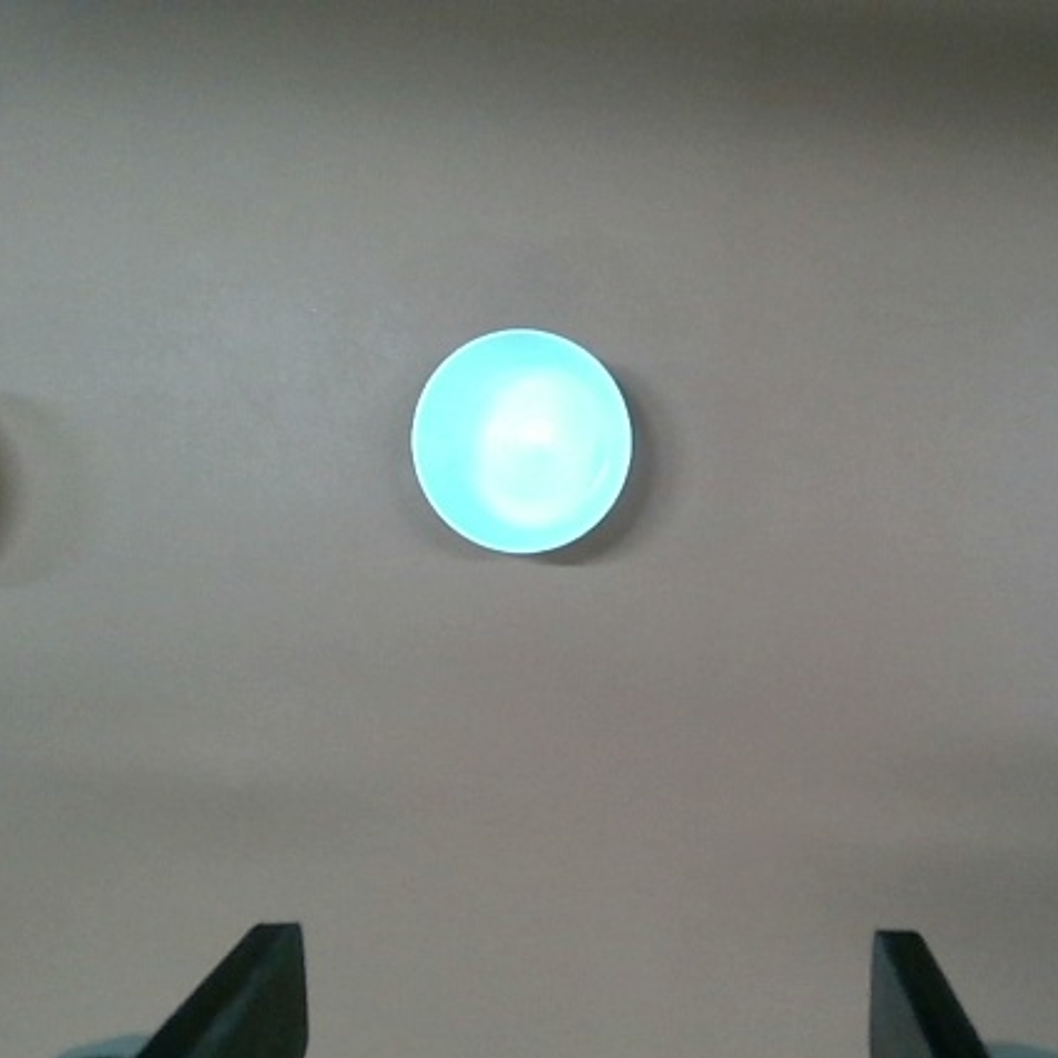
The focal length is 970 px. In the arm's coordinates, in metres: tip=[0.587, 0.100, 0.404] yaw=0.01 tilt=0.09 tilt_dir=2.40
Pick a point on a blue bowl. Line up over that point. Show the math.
Blue bowl: pixel (519, 424)
Spot straight below the gripper: (683, 666)
Error right in the picture ≈ -0.094 m
Error up in the picture ≈ 0.142 m
Picture right, in the arm's axes = (cos(yaw), sin(yaw)) = (cos(0.01), sin(0.01)) = (1.000, 0.010)
Picture up, in the arm's axes = (-sin(yaw), cos(yaw)) = (-0.010, 1.000)
Move = error right * picture right + error up * picture up = -0.094 * (1.000, 0.010) + 0.142 * (-0.010, 1.000) = (-0.095, 0.141) m
New position = tip + move = (0.587, 0.100) + (-0.095, 0.141) = (0.492, 0.241) m
Length of the move = sqrt((-0.095)^2 + 0.141^2) = 0.170 m
Lined up already (within 0.02 m)? 0.170 >= 0.02, so no
